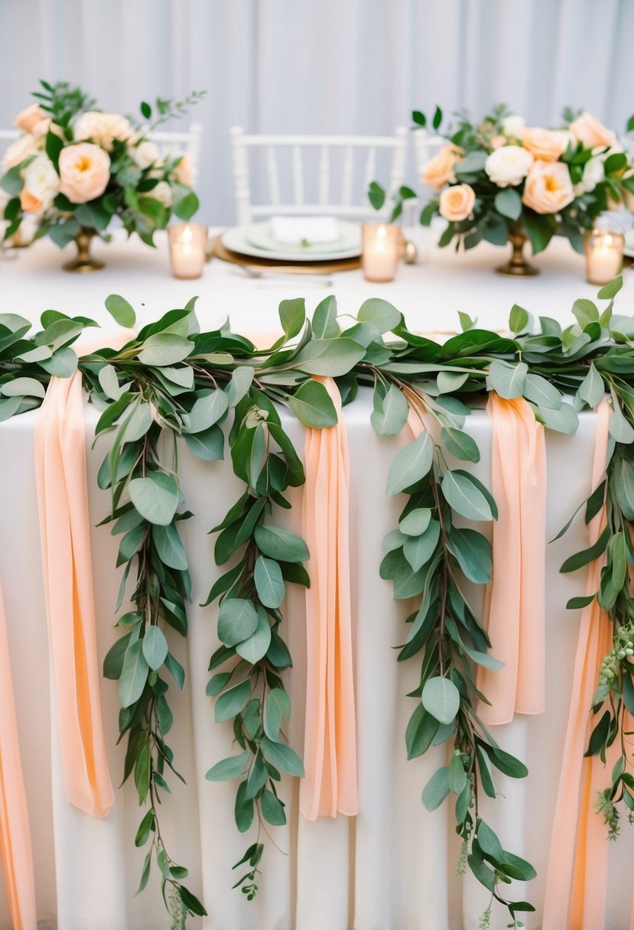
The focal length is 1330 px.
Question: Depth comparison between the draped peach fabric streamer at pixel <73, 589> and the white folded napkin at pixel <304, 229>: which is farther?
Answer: the white folded napkin

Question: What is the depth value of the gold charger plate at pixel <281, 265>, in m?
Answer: 2.450 m

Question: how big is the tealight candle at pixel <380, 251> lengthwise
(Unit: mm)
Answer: 103 mm

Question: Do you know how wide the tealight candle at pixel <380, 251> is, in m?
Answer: 0.068 m

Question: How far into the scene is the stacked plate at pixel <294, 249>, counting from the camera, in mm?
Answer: 2468 mm

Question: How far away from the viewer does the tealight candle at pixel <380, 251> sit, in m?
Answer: 2.313 m

